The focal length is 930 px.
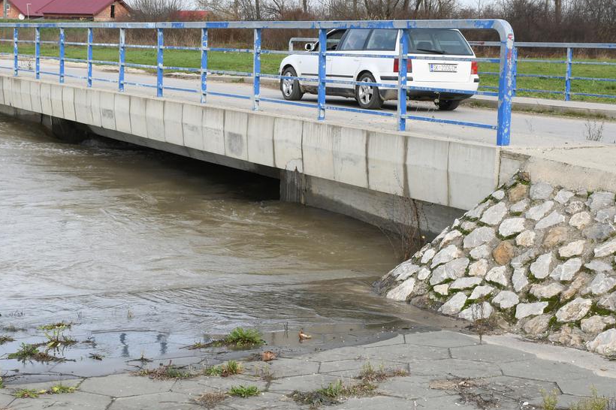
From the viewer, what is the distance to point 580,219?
23.0 feet

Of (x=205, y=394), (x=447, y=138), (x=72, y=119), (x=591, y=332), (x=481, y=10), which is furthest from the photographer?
(x=481, y=10)

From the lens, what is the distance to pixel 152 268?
9082mm

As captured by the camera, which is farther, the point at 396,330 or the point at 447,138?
the point at 447,138

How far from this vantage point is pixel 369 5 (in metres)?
53.0

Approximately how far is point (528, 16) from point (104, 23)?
35.2 meters

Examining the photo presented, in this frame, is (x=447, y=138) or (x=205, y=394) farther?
(x=447, y=138)

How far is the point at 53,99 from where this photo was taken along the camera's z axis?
1783 centimetres

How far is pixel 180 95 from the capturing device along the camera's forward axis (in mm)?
15339

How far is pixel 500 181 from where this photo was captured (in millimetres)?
8042

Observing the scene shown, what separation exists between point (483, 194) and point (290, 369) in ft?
10.5

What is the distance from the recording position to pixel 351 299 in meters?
7.68

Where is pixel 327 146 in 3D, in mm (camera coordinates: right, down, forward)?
(211, -642, 10296)

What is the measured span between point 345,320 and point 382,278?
1.21 meters

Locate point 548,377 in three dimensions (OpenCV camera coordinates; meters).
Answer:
(1.35, 0.97, 5.32)

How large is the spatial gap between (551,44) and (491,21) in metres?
11.4

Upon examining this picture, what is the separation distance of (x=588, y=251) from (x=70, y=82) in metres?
14.5

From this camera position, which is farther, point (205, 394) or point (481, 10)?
point (481, 10)

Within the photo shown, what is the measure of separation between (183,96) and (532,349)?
32.6 ft

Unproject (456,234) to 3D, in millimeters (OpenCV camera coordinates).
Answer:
(1229, 245, 7799)

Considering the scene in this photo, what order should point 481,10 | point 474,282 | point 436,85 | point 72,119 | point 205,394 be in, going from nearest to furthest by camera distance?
point 205,394, point 474,282, point 436,85, point 72,119, point 481,10

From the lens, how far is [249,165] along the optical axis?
12980 mm

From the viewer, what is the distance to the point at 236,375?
5479 mm
